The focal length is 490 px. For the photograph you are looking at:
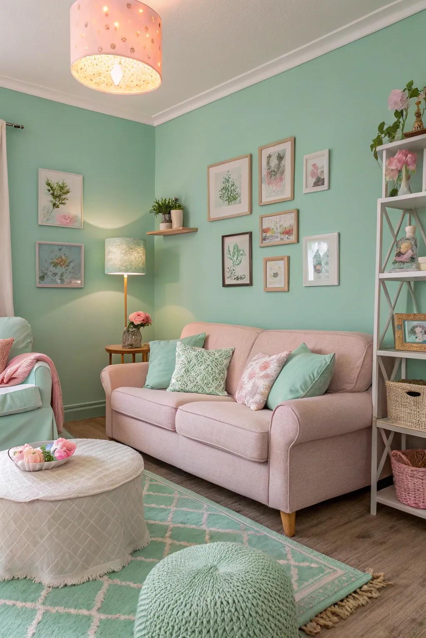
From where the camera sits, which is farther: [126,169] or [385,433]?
[126,169]

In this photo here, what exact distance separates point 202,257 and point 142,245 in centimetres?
53

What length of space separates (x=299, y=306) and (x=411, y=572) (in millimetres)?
1884

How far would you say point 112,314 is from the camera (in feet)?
15.2

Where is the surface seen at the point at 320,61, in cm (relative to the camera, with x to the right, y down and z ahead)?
(72, -173, 331)

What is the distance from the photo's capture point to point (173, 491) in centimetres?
279

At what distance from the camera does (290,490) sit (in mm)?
2307

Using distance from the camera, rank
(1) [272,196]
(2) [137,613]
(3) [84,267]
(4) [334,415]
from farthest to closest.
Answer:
(3) [84,267]
(1) [272,196]
(4) [334,415]
(2) [137,613]

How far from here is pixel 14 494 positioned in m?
1.90

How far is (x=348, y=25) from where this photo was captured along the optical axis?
119 inches

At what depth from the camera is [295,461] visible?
231 cm

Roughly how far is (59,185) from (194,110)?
1.35 metres

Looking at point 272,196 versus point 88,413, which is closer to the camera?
point 272,196

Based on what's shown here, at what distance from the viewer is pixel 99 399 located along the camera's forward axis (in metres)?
4.55

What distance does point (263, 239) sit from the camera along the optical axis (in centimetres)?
374

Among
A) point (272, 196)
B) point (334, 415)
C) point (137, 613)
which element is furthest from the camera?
point (272, 196)

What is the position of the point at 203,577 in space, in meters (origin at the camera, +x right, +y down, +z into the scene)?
(-0.03, 0.76, 1.45)

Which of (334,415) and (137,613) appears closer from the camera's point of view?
(137,613)

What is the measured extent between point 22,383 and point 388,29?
10.3 feet

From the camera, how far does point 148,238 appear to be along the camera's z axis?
4.87 meters

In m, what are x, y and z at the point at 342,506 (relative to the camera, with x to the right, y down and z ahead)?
(0.69, 1.01, 2.64)

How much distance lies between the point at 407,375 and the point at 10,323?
8.97ft

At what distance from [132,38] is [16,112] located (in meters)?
2.24
